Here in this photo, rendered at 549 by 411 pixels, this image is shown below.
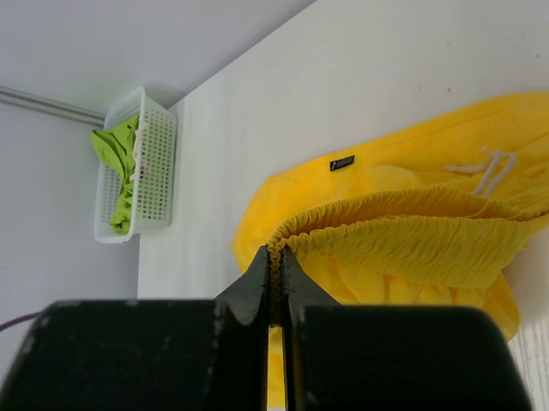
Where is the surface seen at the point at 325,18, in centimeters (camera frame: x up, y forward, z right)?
(28.0, 50.1, 8.3)

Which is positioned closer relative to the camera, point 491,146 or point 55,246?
point 491,146

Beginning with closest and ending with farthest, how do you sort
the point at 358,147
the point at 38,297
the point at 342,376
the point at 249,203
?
1. the point at 342,376
2. the point at 358,147
3. the point at 249,203
4. the point at 38,297

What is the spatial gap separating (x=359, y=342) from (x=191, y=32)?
2.181 ft

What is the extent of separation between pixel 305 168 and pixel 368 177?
0.385 feet

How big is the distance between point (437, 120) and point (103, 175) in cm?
81.1

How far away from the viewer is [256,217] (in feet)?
1.831

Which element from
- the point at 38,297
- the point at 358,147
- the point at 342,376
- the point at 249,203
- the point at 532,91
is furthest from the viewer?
the point at 38,297

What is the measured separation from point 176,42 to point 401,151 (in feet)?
1.509

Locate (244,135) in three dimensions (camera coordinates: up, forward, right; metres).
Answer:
(0.128, 0.616, -0.048)

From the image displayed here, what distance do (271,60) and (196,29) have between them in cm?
14.1

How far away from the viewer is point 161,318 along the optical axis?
3.3 centimetres

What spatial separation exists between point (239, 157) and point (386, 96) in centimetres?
28.9

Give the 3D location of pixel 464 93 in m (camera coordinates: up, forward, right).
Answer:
(0.118, 0.350, 0.204)

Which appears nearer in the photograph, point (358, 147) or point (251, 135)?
point (358, 147)

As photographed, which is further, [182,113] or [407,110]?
[182,113]

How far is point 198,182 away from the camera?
0.714 m

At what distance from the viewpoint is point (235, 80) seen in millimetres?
657

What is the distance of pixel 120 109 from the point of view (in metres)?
0.848

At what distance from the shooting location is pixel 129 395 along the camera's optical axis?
0.029 m

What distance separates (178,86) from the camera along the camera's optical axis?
774 millimetres

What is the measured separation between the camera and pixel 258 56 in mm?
611

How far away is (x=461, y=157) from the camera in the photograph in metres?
0.344
